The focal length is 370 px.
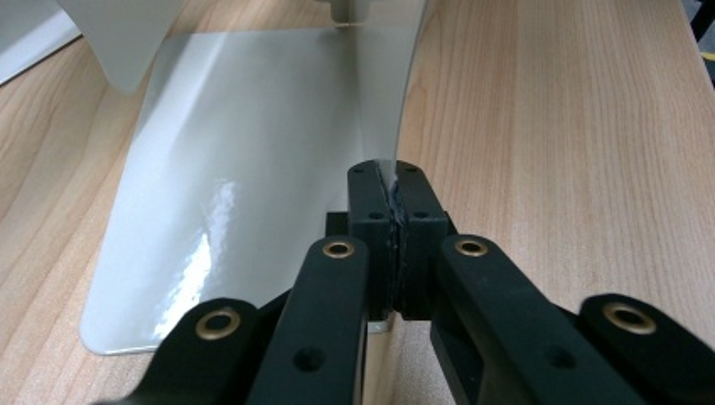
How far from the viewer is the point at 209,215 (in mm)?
121

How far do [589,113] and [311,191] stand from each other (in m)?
0.117

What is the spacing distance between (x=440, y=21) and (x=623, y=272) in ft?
0.441

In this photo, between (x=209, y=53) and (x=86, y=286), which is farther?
(x=209, y=53)

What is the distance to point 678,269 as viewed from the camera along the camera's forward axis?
0.114 metres

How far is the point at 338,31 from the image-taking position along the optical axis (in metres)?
0.173

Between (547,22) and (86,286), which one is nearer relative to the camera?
(86,286)

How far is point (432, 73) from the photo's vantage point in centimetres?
15.8

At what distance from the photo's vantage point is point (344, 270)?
6.9 centimetres

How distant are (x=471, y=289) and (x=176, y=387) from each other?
47 millimetres

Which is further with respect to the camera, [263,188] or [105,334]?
[263,188]

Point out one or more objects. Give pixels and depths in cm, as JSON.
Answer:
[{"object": "wooden table", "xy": [557, 118], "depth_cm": 14.6}, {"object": "glossy grey plastic sheet", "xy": [245, 169], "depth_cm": 13.1}]

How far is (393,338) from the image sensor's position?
0.102 metres

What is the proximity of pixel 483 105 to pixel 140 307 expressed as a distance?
0.141m

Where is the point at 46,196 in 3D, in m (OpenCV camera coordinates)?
(-0.106, -0.002, 0.123)

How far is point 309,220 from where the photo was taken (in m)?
0.110

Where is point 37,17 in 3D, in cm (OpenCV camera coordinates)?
(-15.2, -8.8, 17.4)

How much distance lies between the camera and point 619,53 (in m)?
0.167
